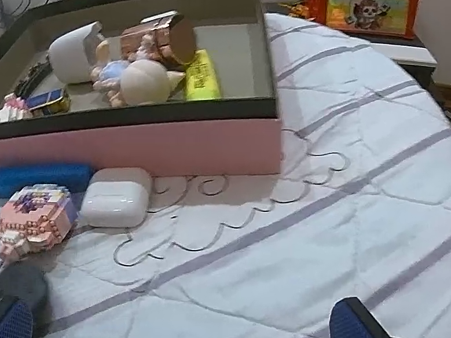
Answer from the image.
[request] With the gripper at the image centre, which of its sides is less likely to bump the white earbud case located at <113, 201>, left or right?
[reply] right
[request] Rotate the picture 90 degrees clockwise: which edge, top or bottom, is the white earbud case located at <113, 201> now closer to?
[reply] top
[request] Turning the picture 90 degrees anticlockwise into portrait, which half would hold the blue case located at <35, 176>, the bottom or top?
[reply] bottom
